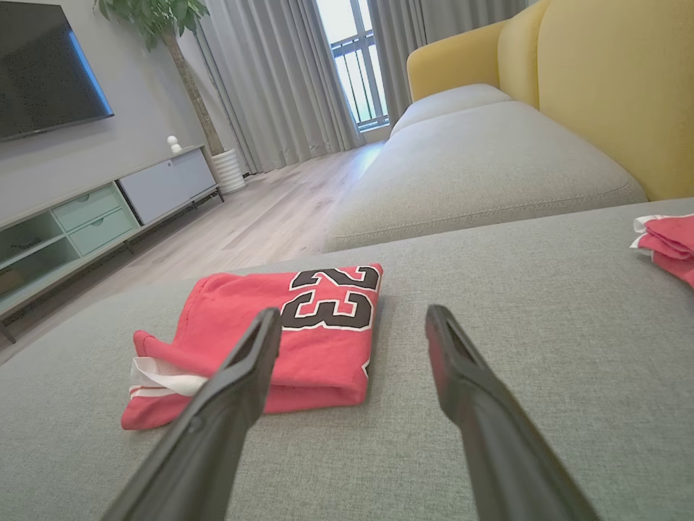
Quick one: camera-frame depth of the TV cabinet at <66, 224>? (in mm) approximately 1900mm
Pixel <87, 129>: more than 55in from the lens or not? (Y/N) Y
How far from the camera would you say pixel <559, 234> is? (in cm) approximately 36.4cm
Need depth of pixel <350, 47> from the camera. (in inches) approximately 137.3in
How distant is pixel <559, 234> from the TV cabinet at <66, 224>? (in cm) approximately 231.4cm
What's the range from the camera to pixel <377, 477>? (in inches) approximately 7.3in
